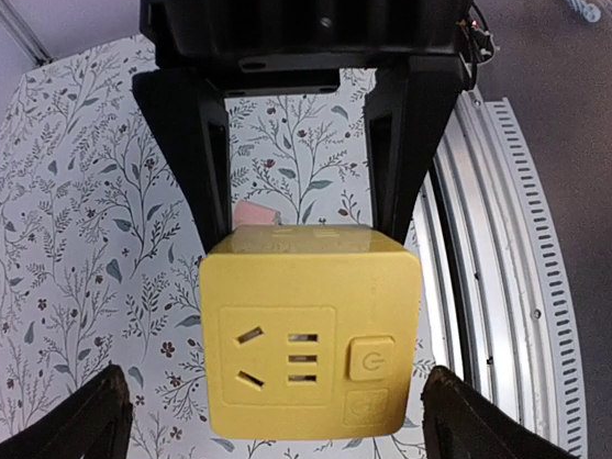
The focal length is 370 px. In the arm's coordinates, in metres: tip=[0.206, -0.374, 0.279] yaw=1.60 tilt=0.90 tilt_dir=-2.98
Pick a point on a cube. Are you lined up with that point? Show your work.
Cube: at (306, 337)
Going straight down, the gripper lands at: (277, 393)
Offset right in the picture ≈ 0.009 m
Offset up in the picture ≈ 0.016 m
Picture right, in the arm's axes = (cos(yaw), sin(yaw)) = (cos(1.60), sin(1.60)) = (-0.029, 1.000)
Picture up, in the arm's axes = (-sin(yaw), cos(yaw)) = (-1.000, -0.029)
Move = offset right * picture right + offset up * picture up = 0.009 * (-0.029, 1.000) + 0.016 * (-1.000, -0.029) = (-0.016, 0.009) m
Target = tip + move = (0.206, -0.374) + (-0.016, 0.009) = (0.190, -0.365) m
Length of the move = sqrt((-0.016)^2 + 0.009^2) = 0.018 m
Lined up (within 0.02 m)? 0.018 < 0.02, so yes
